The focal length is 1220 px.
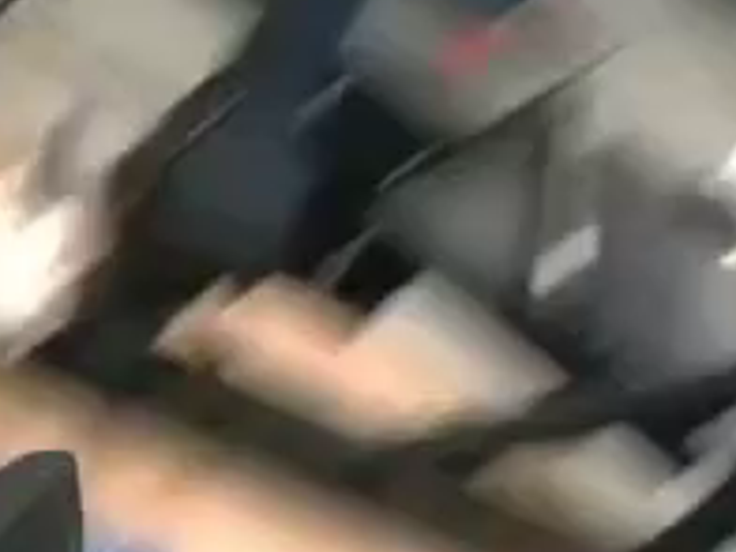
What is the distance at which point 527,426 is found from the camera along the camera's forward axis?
75.1 centimetres

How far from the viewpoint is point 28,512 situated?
0.09 meters

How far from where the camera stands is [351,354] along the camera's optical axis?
78.2 centimetres

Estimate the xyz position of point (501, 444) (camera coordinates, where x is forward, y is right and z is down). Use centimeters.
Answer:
(74.9, 8.1, 10.4)

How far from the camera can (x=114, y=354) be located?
642 millimetres

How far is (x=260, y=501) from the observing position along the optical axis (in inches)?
27.25

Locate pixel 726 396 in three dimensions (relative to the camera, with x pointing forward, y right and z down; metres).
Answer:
(0.708, 0.208, 0.070)

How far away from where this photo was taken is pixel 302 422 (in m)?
0.69

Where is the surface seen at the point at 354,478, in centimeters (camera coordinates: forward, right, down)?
(70.9, -0.8, 11.9)

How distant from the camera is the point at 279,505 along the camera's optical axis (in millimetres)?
697

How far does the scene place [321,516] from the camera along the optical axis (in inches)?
27.86

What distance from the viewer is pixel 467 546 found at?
730 millimetres
